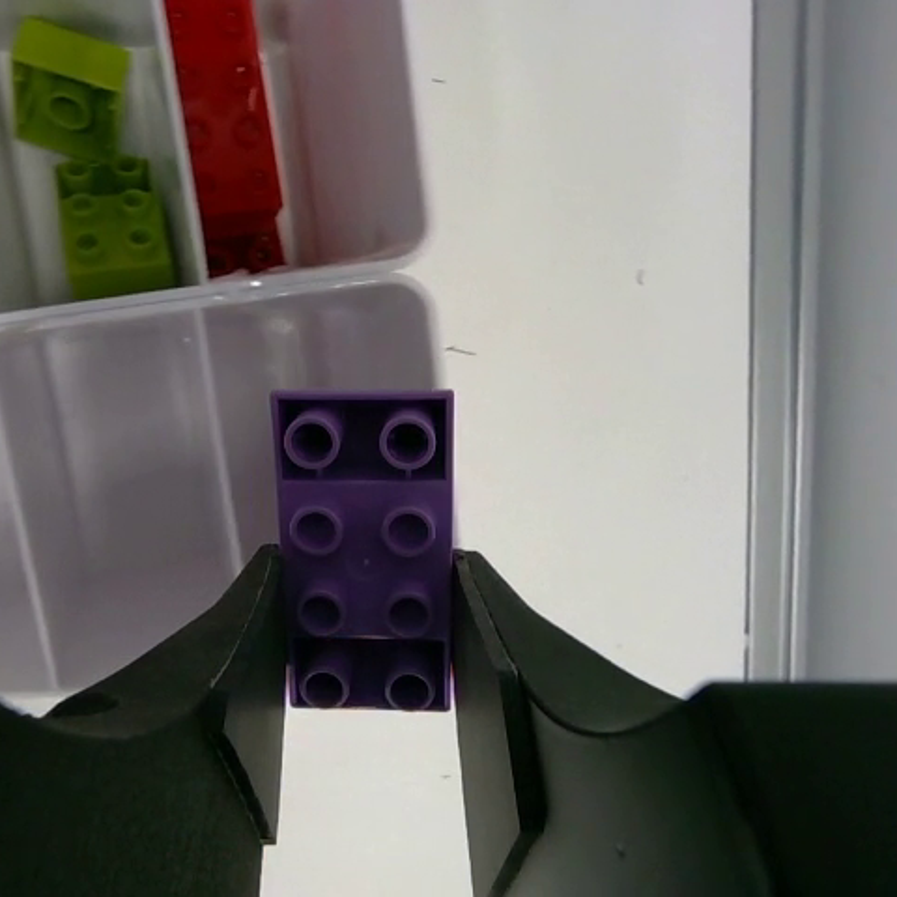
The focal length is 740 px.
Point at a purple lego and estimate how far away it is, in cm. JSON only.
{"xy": [365, 490], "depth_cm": 12.5}
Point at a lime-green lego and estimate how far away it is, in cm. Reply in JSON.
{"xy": [70, 75], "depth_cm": 21.6}
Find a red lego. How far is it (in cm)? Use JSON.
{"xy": [215, 42], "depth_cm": 22.0}
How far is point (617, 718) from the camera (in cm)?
6.5
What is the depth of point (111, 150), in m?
0.240
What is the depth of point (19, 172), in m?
0.243
